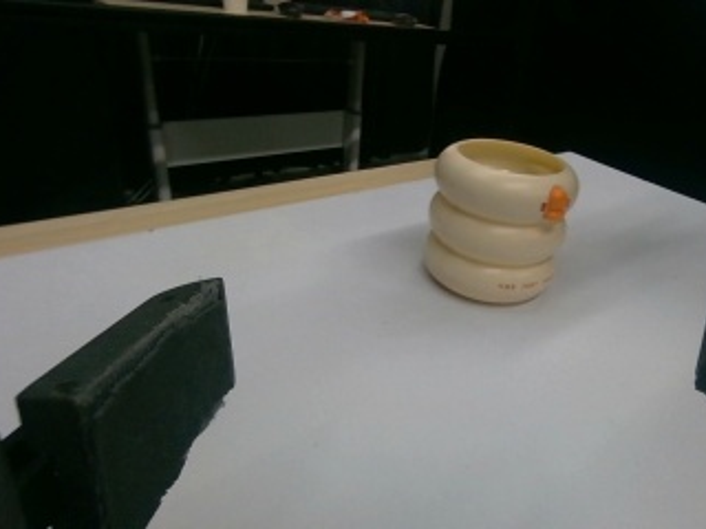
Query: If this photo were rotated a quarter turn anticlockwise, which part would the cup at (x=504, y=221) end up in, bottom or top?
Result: top
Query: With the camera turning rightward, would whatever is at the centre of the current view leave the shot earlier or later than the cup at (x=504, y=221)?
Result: earlier
